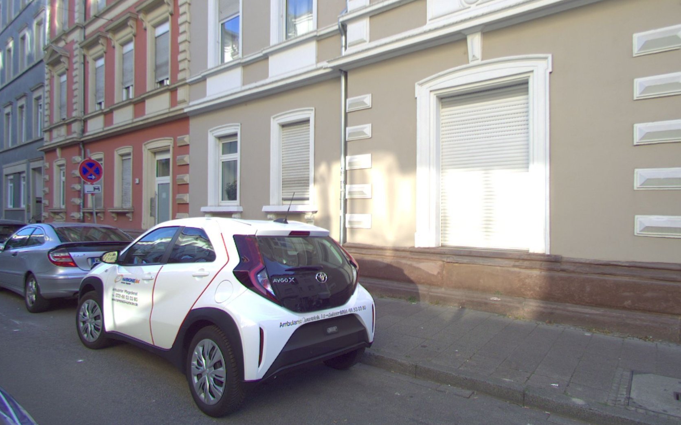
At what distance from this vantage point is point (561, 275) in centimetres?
537

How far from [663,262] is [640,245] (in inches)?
11.1

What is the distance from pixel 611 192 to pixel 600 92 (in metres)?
1.23

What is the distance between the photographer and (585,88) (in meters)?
5.31

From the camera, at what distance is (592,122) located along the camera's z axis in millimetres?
5237

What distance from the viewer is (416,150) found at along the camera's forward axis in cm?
675

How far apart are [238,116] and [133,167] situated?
544 centimetres

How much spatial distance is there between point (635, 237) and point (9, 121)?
94.5 feet

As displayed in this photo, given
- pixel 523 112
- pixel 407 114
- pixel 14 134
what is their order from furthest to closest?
pixel 14 134
pixel 407 114
pixel 523 112

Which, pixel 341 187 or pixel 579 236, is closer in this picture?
pixel 579 236

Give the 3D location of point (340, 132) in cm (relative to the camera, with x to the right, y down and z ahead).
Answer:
(0, -153, 798)

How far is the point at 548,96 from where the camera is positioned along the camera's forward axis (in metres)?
5.56

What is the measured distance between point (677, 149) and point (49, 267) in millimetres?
8482

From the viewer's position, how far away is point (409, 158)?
6857mm

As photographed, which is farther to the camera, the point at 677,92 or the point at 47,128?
the point at 47,128

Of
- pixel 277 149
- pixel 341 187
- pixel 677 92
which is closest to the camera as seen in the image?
pixel 677 92

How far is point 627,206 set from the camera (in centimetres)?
504

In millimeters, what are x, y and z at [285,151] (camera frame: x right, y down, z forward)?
(-1248, -1341, 9137)

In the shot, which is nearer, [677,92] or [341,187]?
[677,92]

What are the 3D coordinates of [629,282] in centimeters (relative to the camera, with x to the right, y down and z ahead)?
(343, 80, 493)

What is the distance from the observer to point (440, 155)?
265 inches

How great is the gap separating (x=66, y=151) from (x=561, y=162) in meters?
17.9

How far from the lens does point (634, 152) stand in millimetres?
4987
